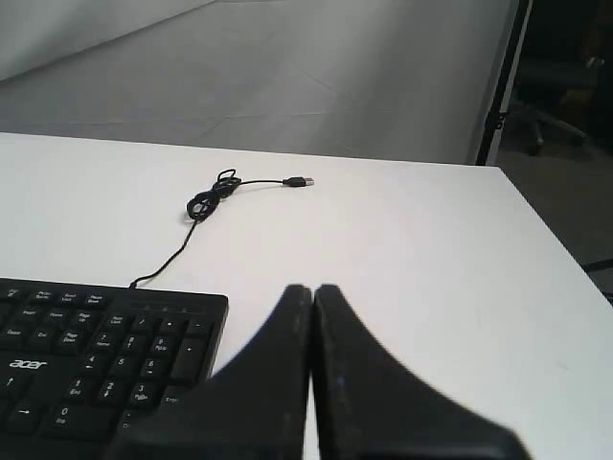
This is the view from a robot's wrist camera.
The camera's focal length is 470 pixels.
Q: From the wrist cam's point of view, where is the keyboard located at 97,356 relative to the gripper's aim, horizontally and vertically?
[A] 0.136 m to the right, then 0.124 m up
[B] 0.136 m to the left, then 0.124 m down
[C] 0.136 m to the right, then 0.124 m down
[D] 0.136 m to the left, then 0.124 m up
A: [B] 0.136 m to the left, then 0.124 m down
